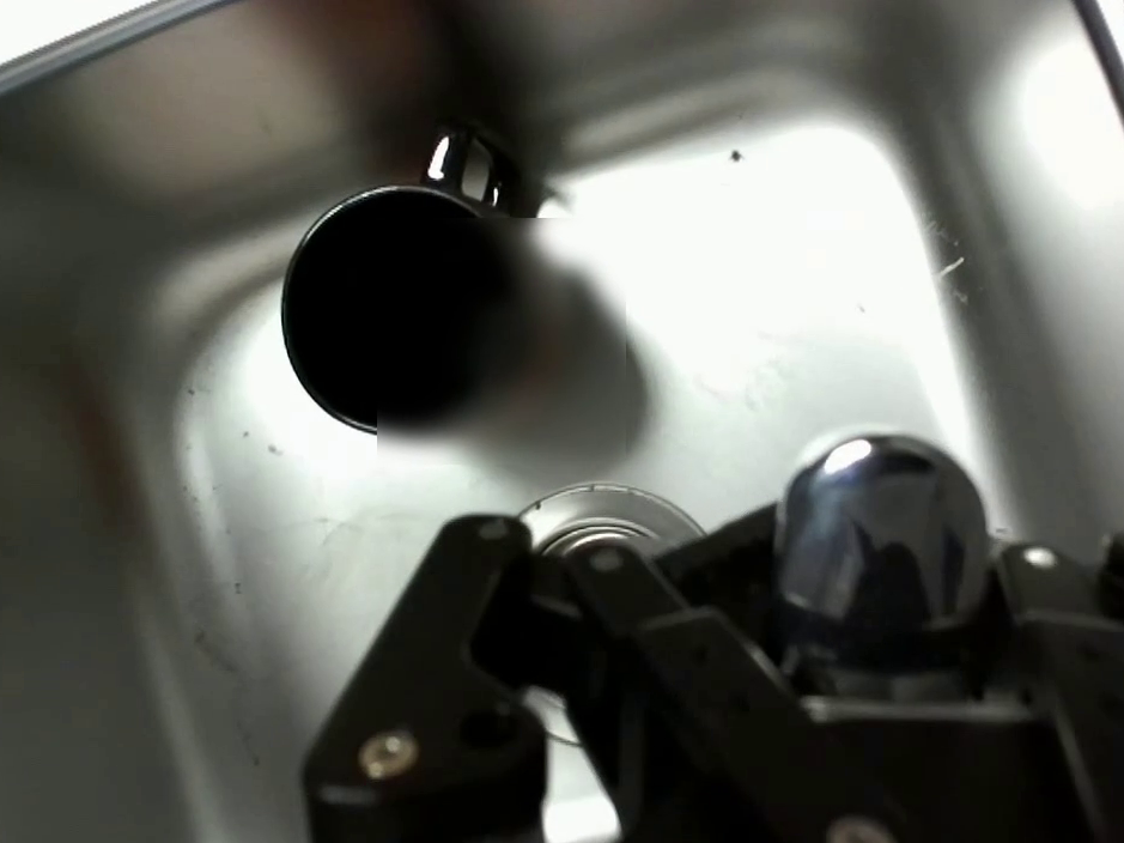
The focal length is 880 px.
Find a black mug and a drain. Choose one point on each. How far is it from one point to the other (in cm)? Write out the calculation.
Black mug: at (388, 304), depth ≈ 30.8 cm
Drain: at (597, 516), depth ≈ 40.2 cm
Offset across the image ≈ 10.9 cm
Depth offset = 40.2 − 30.8 = 9.4 cm
Total distance = √(offset across the image² + depth offset²) = √(10.9² + 9.4²) = 14.4 cm
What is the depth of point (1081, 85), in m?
0.254
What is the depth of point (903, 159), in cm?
36.9
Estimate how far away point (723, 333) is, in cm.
39.2
